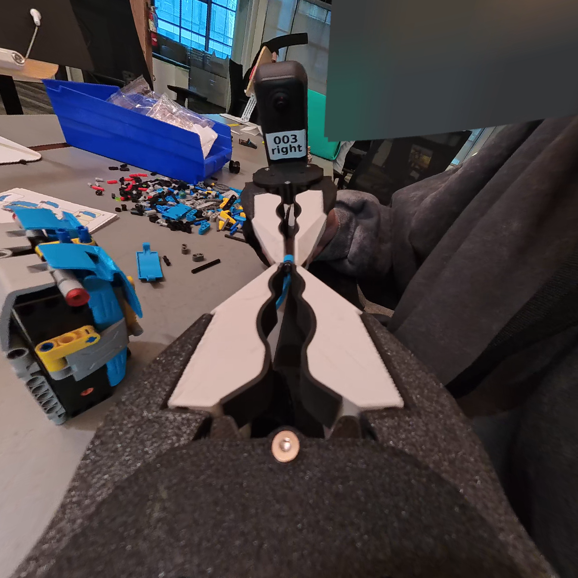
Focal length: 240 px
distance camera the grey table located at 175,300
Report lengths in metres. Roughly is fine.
0.27 m or so.
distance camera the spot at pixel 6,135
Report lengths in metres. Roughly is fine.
0.44 m or so.
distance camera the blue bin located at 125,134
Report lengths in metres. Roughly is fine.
0.47 m or so.
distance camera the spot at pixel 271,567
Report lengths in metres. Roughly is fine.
0.04 m or so.
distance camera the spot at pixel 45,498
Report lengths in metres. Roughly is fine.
0.13 m or so.
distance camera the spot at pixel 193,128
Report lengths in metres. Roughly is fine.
0.52 m or so.
